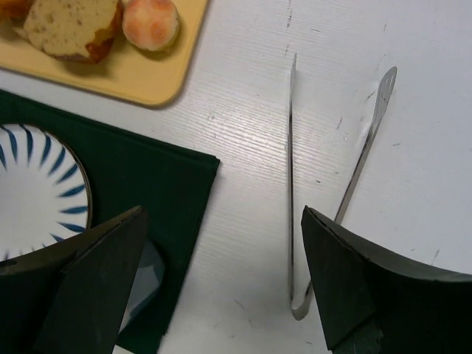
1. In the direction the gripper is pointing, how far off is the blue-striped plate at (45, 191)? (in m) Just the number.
0.123
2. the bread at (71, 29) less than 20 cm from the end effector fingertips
No.
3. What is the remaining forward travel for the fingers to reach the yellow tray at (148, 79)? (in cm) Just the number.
23.1
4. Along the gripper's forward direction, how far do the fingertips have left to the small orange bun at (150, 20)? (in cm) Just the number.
24.9
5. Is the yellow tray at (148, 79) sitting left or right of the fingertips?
left
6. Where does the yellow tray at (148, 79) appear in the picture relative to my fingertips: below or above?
Above.
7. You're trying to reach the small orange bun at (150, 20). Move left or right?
left
